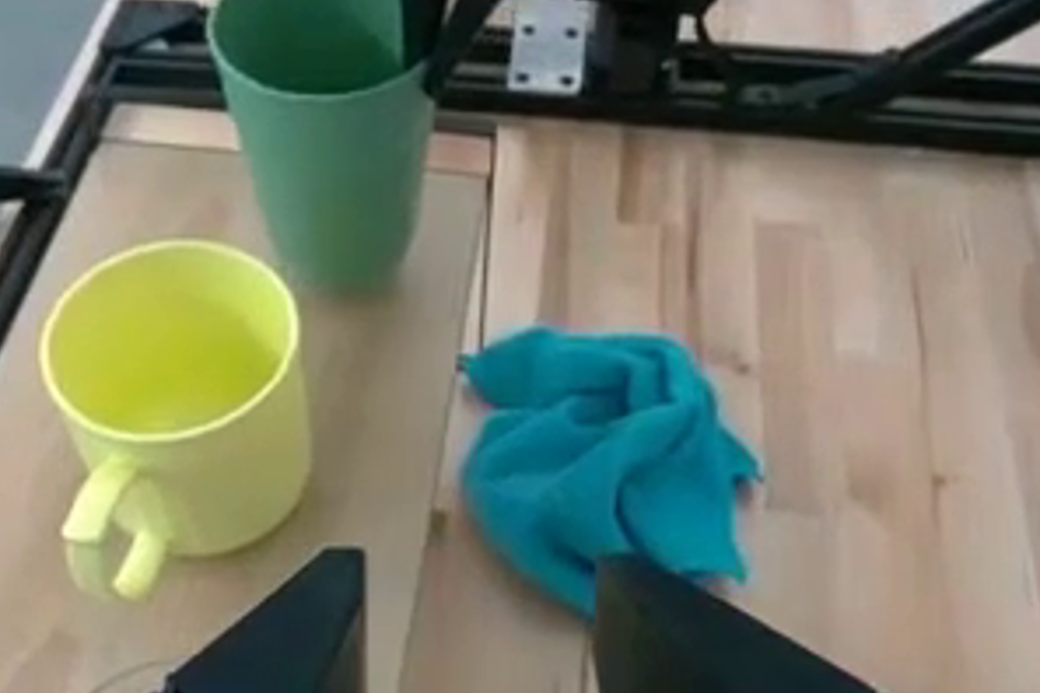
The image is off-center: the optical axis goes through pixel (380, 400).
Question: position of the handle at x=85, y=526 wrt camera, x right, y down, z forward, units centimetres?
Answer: (-9.1, 3.9, 34.9)

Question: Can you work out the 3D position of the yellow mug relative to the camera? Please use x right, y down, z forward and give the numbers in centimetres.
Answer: (-7.6, -2.5, 41.5)

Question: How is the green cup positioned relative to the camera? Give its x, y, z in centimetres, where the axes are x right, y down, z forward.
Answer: (-1.9, -10.5, 40.4)

